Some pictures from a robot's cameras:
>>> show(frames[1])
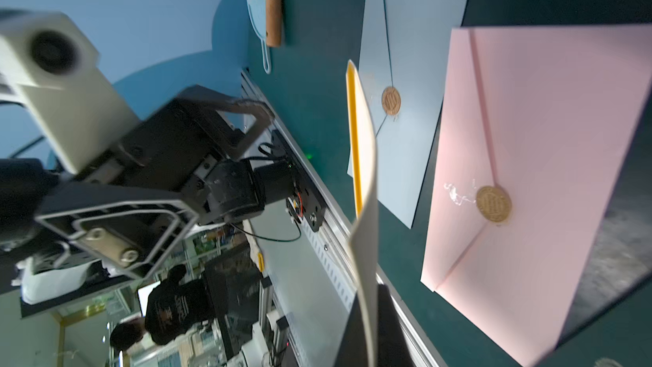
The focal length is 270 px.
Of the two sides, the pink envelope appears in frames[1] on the right.
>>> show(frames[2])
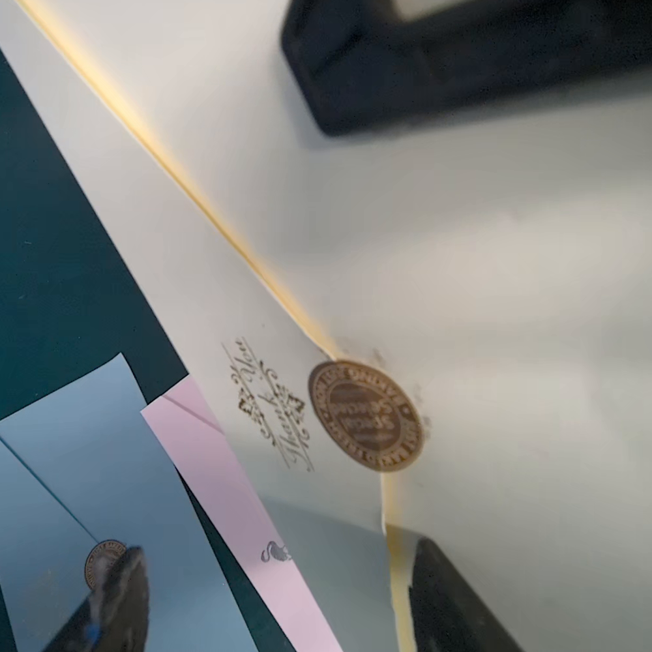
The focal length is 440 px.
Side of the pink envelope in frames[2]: left.
